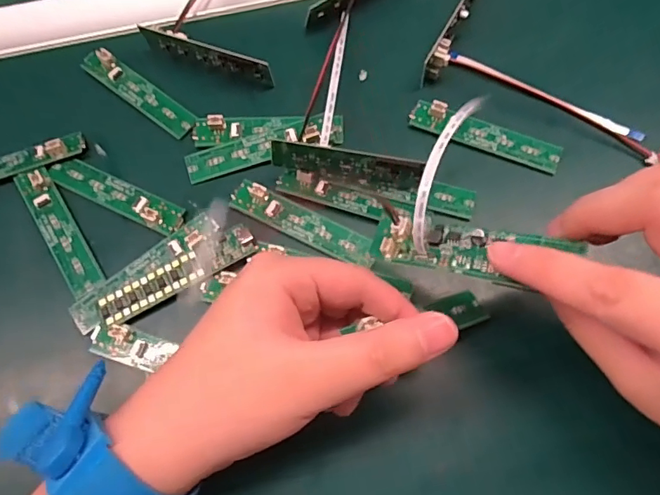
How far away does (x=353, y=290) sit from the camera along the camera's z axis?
19.4 cm

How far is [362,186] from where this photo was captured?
0.265 meters

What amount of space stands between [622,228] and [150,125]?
24.3 cm

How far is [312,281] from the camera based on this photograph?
0.187 m

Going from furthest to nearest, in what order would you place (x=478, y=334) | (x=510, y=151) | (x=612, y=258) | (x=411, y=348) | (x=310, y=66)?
(x=310, y=66), (x=510, y=151), (x=478, y=334), (x=612, y=258), (x=411, y=348)

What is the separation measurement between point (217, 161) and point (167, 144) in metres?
0.033

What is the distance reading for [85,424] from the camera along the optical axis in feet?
0.571

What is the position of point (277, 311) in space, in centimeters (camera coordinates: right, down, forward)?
(-1.9, 2.3, 17.5)

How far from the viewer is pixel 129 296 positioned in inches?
9.74

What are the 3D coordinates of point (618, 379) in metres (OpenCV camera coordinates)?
(0.105, 0.048, 0.178)

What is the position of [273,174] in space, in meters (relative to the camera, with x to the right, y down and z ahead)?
(-0.030, -0.040, 0.267)

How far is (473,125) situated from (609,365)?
15.0 centimetres

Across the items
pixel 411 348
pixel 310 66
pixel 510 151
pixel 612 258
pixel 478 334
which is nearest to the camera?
pixel 411 348

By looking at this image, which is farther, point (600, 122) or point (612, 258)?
point (600, 122)

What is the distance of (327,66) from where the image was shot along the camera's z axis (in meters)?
0.278

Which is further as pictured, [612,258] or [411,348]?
[612,258]

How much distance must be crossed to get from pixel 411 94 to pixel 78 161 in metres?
0.194

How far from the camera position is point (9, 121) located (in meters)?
0.290

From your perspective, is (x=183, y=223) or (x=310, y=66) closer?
(x=183, y=223)

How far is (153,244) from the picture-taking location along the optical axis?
0.262 m

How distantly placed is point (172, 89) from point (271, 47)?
0.065 metres

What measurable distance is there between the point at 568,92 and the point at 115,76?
0.879 ft

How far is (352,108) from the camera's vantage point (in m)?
0.287
